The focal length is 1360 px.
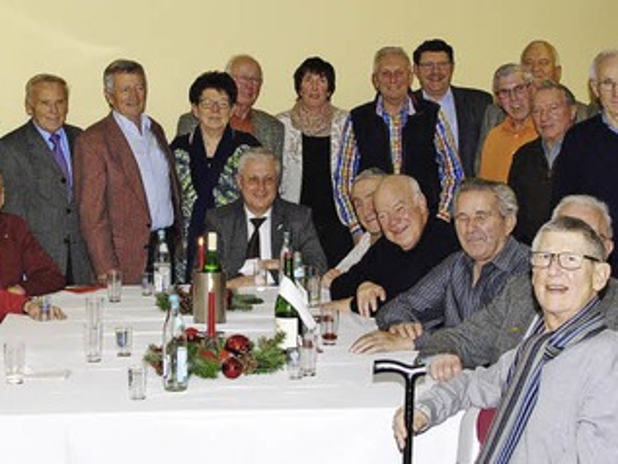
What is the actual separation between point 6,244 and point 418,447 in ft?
8.92

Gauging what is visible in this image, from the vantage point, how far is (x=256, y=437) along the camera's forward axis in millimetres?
3113

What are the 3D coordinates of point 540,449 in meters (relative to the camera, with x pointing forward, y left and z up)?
(2.91, -0.48, -0.46)

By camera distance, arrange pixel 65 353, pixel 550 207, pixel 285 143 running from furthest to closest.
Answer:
pixel 285 143 → pixel 550 207 → pixel 65 353

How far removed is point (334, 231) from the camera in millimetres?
6406

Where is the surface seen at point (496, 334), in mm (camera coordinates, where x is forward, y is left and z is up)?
(3921, -528, -290)

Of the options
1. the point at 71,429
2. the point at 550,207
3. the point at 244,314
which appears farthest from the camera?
the point at 550,207

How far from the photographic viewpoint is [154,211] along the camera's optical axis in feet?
20.1

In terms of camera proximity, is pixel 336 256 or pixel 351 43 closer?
pixel 336 256

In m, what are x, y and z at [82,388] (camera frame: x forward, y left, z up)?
(3.36, 0.56, -0.39)

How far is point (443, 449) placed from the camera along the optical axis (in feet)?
10.7

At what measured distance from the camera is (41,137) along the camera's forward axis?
608 centimetres

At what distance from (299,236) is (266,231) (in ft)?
0.47

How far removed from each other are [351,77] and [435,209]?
1609 millimetres

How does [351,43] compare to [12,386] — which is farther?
[351,43]

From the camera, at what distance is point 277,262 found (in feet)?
18.3

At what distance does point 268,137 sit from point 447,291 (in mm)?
2160

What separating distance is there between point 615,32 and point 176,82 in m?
2.53

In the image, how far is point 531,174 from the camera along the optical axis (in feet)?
18.8

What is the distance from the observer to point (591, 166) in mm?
5102

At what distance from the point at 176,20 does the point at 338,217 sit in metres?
1.75

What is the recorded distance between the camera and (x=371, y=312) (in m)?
4.78
